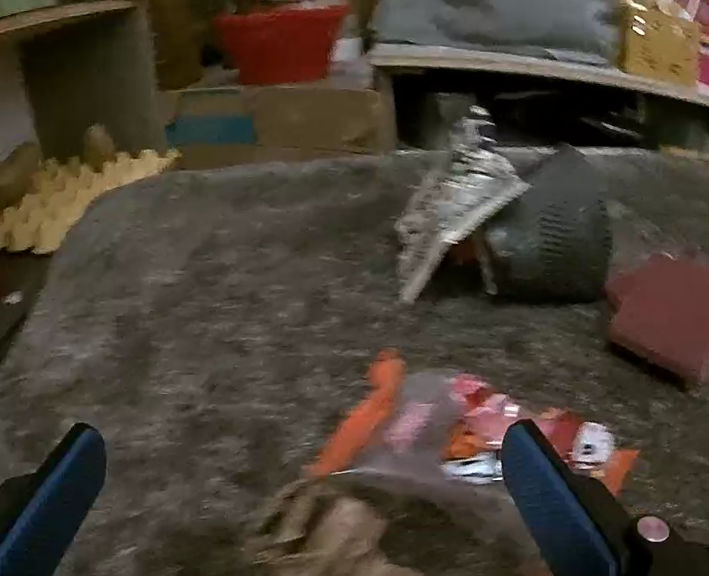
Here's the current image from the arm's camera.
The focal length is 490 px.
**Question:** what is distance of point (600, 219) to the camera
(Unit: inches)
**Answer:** Roughly 9.5in.

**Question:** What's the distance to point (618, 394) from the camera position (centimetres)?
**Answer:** 20.8cm.

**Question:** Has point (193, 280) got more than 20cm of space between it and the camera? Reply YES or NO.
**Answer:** YES

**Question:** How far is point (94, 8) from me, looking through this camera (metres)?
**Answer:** 0.500m from the camera.

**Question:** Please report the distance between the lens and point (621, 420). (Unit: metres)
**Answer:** Around 0.194m.

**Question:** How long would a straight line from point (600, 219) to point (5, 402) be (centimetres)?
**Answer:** Looks like 33.4cm.

